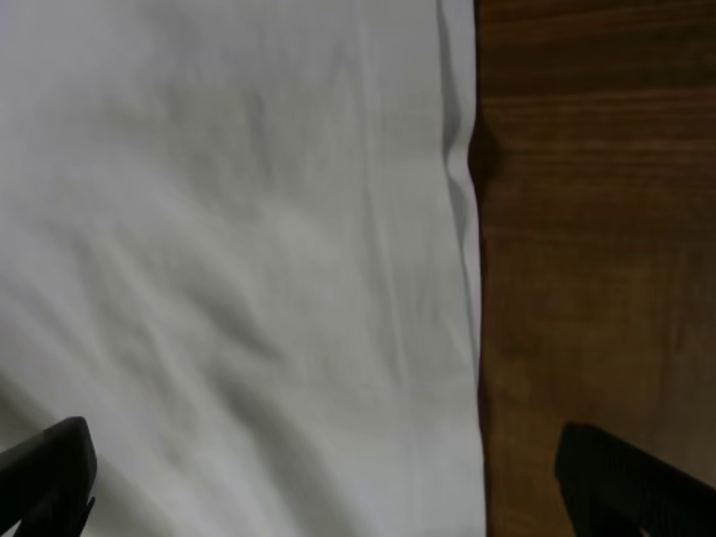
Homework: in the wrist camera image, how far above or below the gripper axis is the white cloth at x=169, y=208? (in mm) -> up by 11 mm
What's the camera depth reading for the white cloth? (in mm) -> ~198 mm
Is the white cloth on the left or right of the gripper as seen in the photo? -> left
